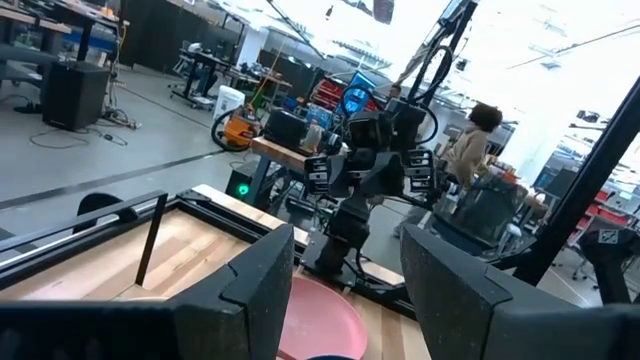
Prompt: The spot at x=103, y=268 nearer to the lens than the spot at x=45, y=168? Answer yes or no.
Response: yes

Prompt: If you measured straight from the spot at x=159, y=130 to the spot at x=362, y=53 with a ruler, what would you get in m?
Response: 2.97m

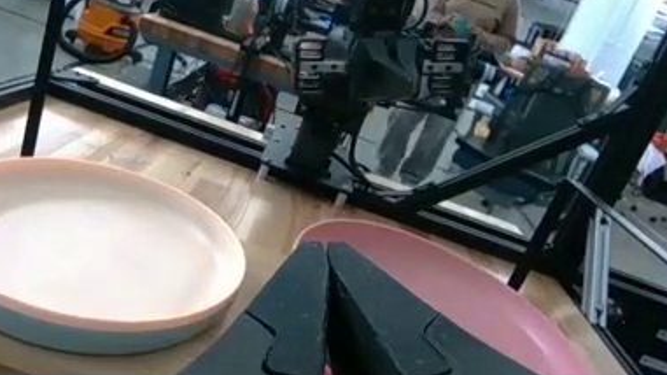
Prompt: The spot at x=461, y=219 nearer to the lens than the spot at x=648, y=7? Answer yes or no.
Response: yes

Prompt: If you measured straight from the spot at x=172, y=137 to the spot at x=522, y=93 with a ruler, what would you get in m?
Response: 2.82m

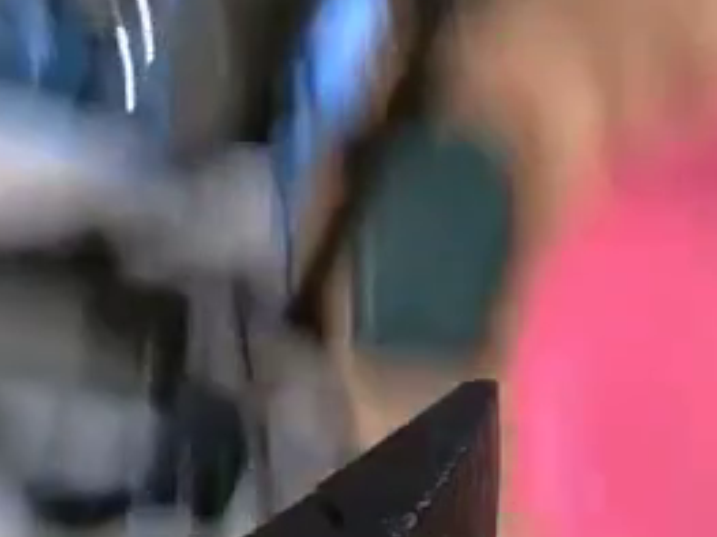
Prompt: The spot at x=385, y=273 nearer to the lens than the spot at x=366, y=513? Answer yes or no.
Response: no

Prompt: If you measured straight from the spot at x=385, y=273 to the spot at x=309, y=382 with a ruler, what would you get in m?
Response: 0.16m

